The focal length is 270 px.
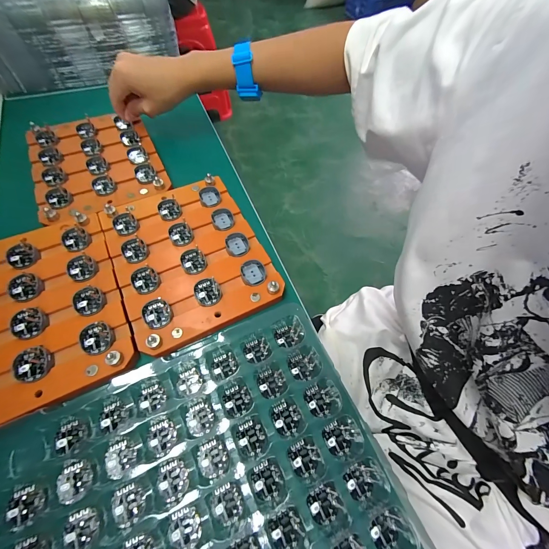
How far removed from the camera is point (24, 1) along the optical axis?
380 mm

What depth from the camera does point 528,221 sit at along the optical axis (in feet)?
0.67

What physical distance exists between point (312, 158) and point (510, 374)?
1.51 m

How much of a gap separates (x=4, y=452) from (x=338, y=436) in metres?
0.26

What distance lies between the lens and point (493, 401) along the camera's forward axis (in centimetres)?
25.4

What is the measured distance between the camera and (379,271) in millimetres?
1153

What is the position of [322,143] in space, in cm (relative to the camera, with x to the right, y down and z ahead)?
(27.3, -74.0, 154.8)

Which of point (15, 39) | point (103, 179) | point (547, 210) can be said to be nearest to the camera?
point (547, 210)

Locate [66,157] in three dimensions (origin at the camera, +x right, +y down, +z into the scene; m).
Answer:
(-0.273, -0.153, 0.359)

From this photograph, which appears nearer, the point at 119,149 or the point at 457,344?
the point at 457,344

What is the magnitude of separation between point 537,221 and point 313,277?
0.93 metres

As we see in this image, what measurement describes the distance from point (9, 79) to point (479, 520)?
84.5cm

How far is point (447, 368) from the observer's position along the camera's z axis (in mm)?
291

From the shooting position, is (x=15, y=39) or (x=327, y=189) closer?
(x=15, y=39)

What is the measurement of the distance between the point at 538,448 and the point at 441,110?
30.2cm

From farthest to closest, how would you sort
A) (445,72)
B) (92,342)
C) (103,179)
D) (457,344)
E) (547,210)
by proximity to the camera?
(103,179)
(457,344)
(92,342)
(445,72)
(547,210)

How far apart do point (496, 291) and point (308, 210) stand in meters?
1.13

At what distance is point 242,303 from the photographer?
27.1cm

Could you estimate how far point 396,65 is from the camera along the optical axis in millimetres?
253

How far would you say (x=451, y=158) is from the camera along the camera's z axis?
0.22m

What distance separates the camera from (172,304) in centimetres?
26.6

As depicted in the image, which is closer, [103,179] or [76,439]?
[76,439]

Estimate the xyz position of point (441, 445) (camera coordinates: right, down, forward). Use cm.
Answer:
(18.8, 19.2, 30.8)
